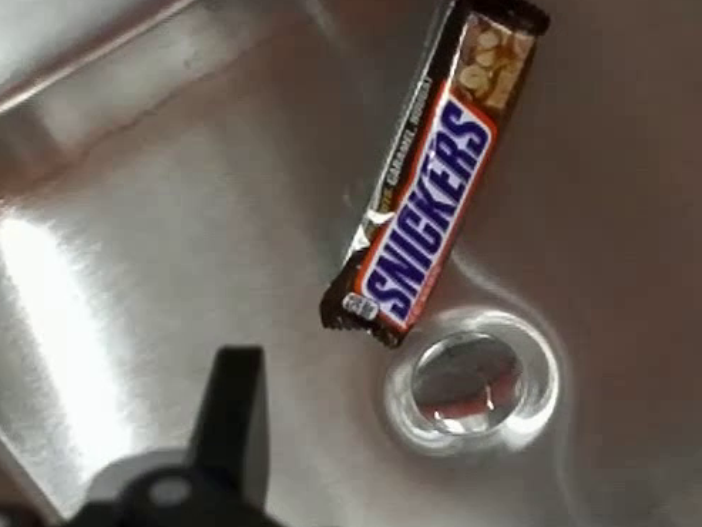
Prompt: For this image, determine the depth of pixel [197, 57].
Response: 0.346 m

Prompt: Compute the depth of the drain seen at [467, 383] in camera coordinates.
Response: 0.394 m

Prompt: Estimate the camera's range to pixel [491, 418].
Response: 0.400 m

